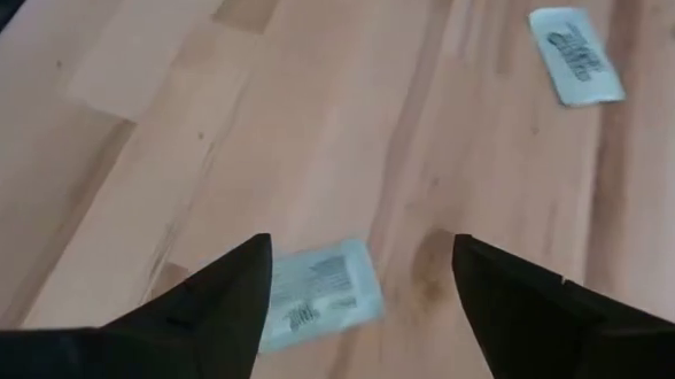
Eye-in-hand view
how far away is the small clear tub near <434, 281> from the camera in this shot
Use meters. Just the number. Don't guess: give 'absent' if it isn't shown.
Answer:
absent
